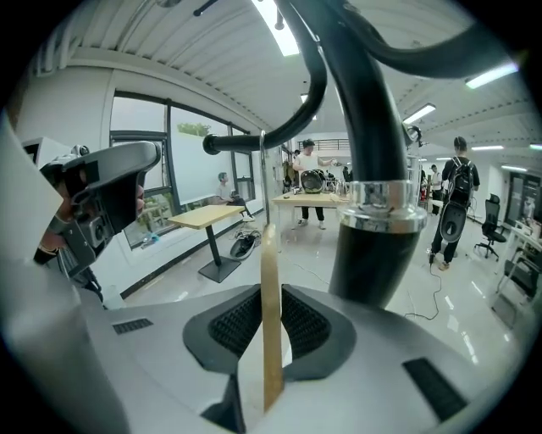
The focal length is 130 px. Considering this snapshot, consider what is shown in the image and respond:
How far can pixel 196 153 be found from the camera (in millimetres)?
2005

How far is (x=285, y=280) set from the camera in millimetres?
1318

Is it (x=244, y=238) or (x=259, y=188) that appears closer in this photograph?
(x=244, y=238)

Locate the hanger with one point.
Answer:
(269, 253)

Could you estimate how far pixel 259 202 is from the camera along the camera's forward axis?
4034 millimetres

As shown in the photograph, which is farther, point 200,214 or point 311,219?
point 311,219

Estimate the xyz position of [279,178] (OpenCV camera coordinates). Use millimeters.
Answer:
(253, -1258, 3960)

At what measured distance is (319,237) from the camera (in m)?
2.128

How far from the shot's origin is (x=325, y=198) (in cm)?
141.3

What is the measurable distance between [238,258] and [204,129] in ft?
8.155

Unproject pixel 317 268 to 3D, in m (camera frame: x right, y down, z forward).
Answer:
(0.547, 0.608, 1.444)

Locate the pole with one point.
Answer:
(376, 221)

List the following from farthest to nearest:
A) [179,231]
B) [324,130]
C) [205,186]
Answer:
[324,130] > [205,186] > [179,231]

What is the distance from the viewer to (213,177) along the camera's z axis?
247.8cm

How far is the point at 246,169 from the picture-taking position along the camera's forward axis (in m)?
3.511

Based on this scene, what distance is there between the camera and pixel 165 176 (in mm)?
1621

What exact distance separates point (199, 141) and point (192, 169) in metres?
0.577

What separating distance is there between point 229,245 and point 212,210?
91.9 cm

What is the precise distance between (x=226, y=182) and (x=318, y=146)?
340.1 cm
